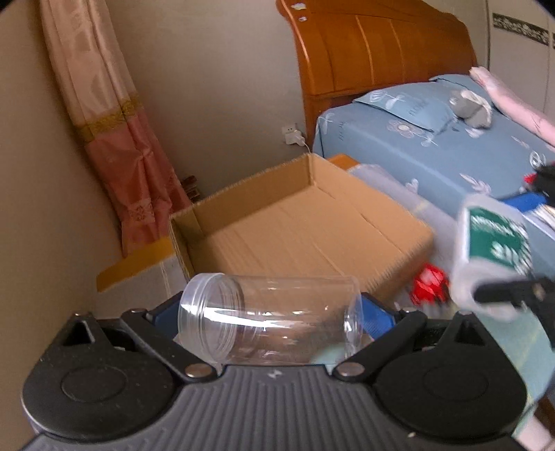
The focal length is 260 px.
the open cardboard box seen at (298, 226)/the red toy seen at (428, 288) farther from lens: the open cardboard box
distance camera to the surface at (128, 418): 1.5 inches
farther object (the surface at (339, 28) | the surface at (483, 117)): the surface at (339, 28)
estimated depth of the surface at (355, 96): 42.1 inches
